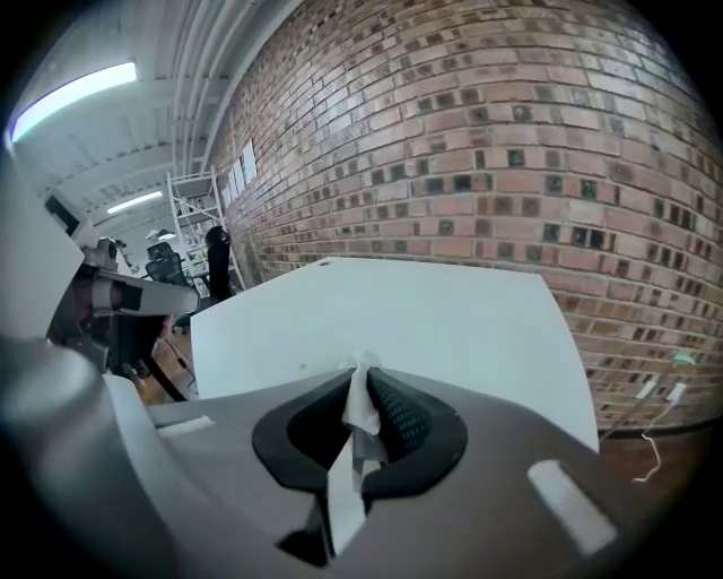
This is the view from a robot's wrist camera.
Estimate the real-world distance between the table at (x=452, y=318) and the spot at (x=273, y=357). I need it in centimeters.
Just about 28.4cm.

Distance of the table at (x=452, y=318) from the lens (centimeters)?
That's 25.4cm.

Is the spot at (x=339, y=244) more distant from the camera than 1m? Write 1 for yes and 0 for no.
0

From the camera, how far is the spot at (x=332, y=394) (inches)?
Roughly 2.9in from the viewpoint.

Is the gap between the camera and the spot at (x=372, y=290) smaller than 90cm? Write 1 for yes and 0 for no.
1

